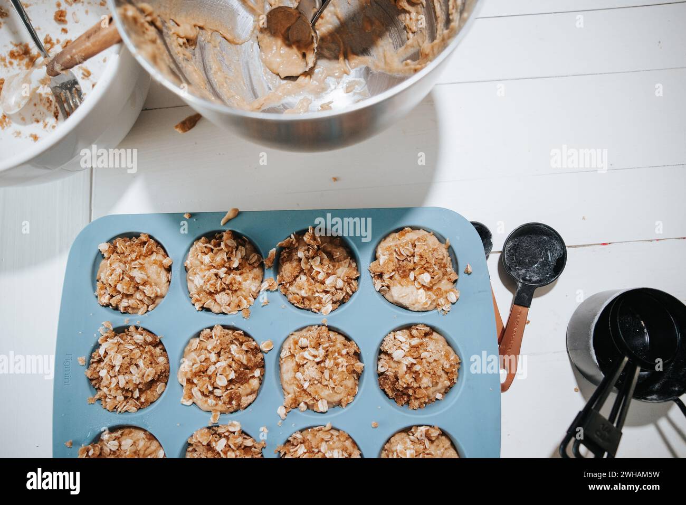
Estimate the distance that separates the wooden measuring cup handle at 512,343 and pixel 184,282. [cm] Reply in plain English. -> Around 25.9 cm.
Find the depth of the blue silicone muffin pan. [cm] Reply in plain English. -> I'd say 38.3 cm.
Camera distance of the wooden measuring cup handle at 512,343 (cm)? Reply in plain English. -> Maybe 40.6 cm.
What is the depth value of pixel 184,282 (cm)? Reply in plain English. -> Close to 38.9 cm.
